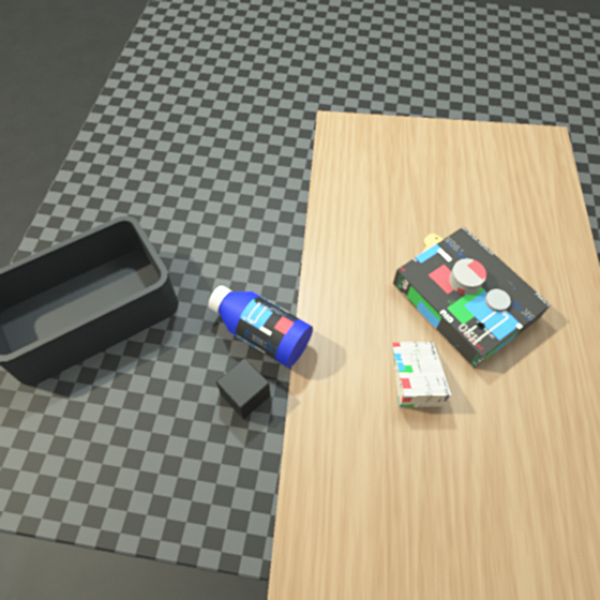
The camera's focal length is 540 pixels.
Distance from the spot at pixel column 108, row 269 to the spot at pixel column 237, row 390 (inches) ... 9.6
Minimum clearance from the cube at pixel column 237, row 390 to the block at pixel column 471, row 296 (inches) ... 8.0
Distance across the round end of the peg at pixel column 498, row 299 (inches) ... 1.0
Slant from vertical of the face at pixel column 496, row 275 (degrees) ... 90
